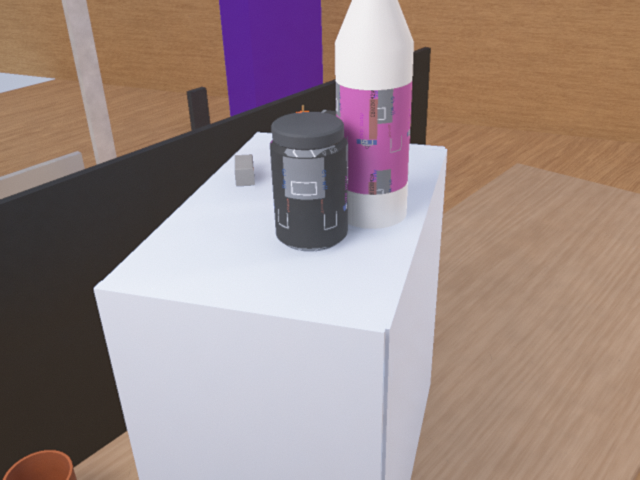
Tell me: the jar seen at (309, 180) or the block seen at (244, 170), which is nearer the camera?
The jar.
how wide the jar seen at (309, 180) is, in cm?
7.3 centimetres.
Distance from the block seen at (244, 170) to the jar seen at (309, 180), in cm?
19.5 centimetres.
